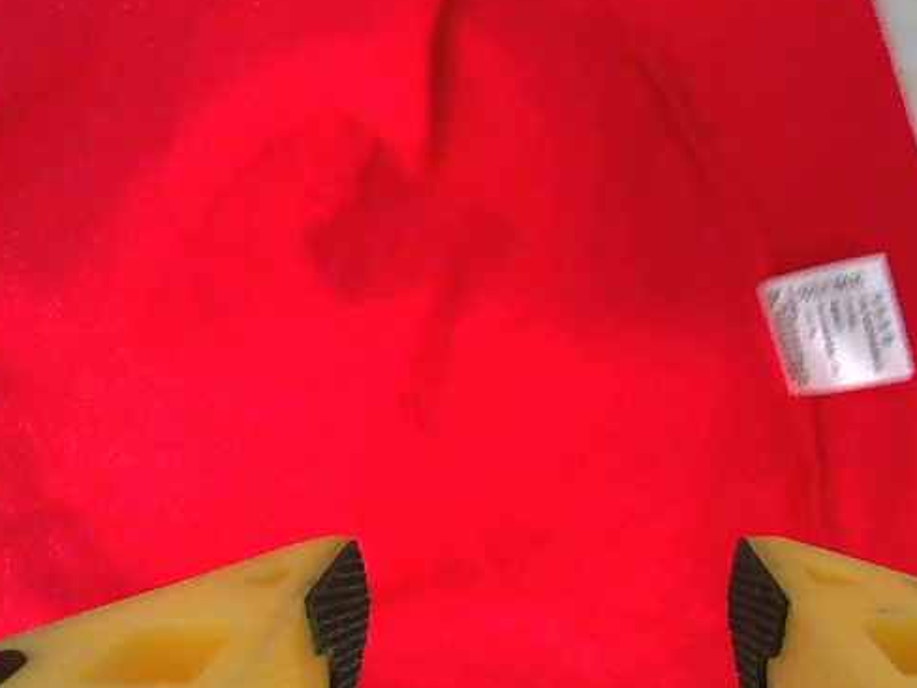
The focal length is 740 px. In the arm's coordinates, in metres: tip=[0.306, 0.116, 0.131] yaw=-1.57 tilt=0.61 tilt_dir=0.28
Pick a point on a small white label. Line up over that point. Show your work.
Small white label: at (837, 322)
Going straight down, the gripper lands at: (625, 476)
Error right in the picture ≈ 0.059 m
Error up in the picture ≈ 0.042 m
Picture right, in the arm's axes = (cos(yaw), sin(yaw)) = (cos(-1.57), sin(-1.57)) = (0.001, -1.000)
Picture up, in the arm's axes = (-sin(yaw), cos(yaw)) = (1.000, 0.001)
Move = error right × picture right + error up × picture up = 0.059 × (0.001, -1.000) + 0.042 × (1.000, 0.001) = (0.042, -0.059) m
Target = tip + move = (0.306, 0.116) + (0.042, -0.059) = (0.348, 0.057) m
Distance to move = √(0.042² + (-0.059)²) = 0.072 m
Lined up already (within 0.02 m)? 0.072 ≥ 0.02, so no
